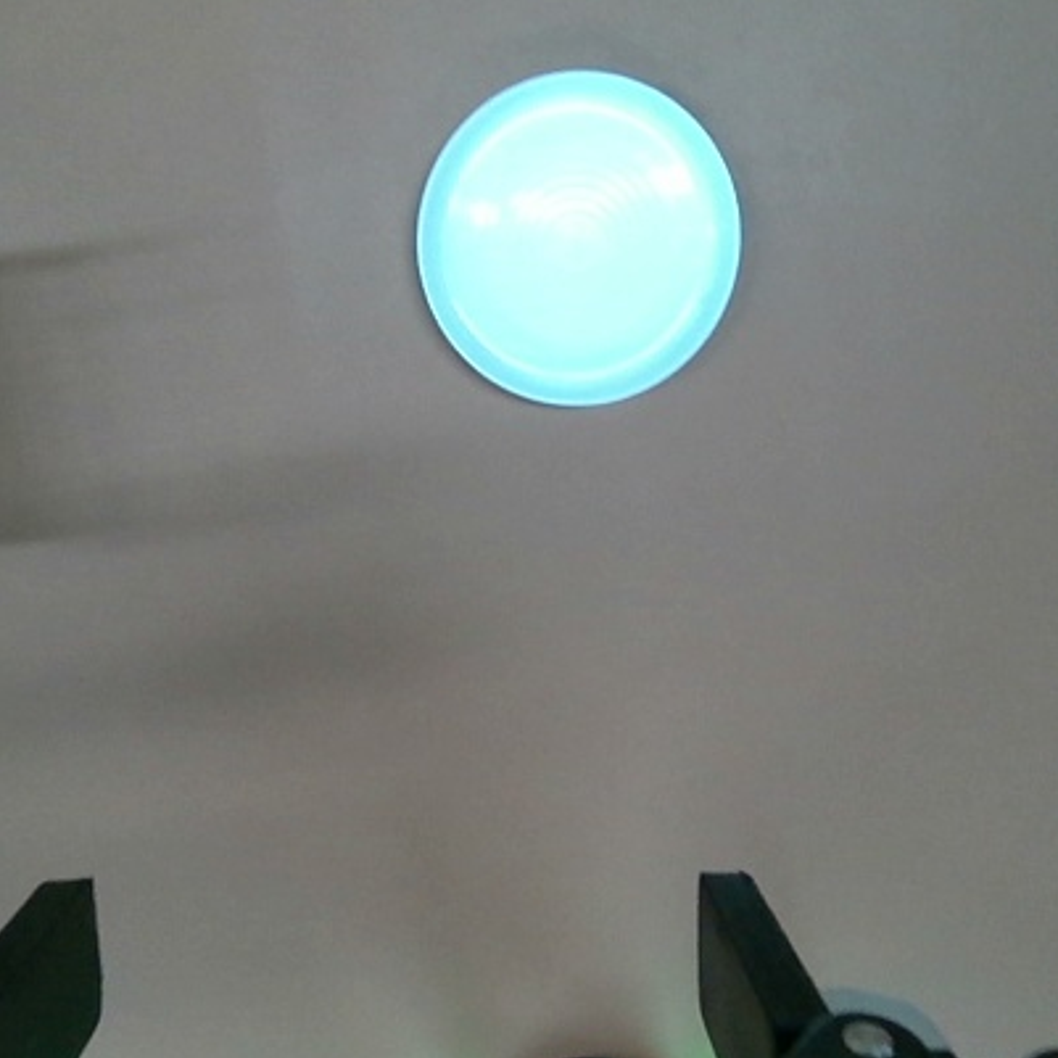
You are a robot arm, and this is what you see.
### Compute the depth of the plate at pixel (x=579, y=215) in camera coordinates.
593mm

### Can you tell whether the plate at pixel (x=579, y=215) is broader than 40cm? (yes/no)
no

